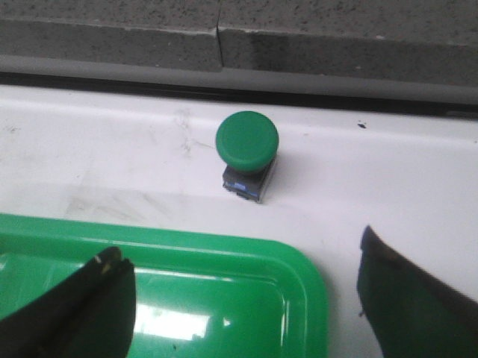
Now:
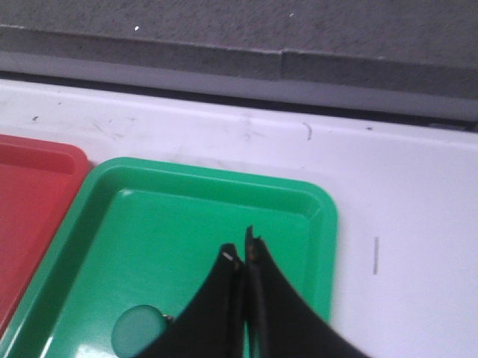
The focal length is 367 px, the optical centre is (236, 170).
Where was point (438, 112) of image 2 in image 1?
[463, 97]
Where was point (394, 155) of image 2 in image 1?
[398, 169]
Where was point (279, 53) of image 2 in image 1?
[212, 34]
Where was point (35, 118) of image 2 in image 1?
out of view
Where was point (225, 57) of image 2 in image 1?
[126, 40]
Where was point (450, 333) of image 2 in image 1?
out of view
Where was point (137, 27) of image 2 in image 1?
out of view
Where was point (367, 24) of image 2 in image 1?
out of view
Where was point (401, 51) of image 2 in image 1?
[417, 20]
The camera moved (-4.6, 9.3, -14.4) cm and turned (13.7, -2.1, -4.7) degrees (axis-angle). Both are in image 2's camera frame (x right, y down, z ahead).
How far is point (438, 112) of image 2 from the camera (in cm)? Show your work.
In image 1: (463, 97)
Lens distortion: small
With the camera's turn undone = (463, 97) rotated by (-13.7, 2.1, 4.7) degrees = (481, 204)
Parallax in y = 204 - 112 = 92 px
Pixels from centre = 204 - 170 = 34 px
Depth = (focal length · move down - pixels from centre · move ahead) / parallax = (367 · 9.3 - 34 · (-14.4)) / 92 = (3413.1 - (-489.6)) / 92 = 3902.7 / 92 = 42.4 cm
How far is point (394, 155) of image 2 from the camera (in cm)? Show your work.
In image 1: (398, 169)
Lens distortion: small
With the camera's turn undone = (398, 169) rotated by (-13.7, 2.1, 4.7) degrees = (416, 274)
Parallax in y = 274 - 155 = 119 px
Pixels from centre = 274 - 170 = 104 px
Depth = (focal length · move down - pixels from centre · move ahead) / parallax = (367 · 9.3 - 104 · (-14.4)) / 119 = (3413.1 - (-1497.6)) / 119 = 4910.7 / 119 = 41.3 cm
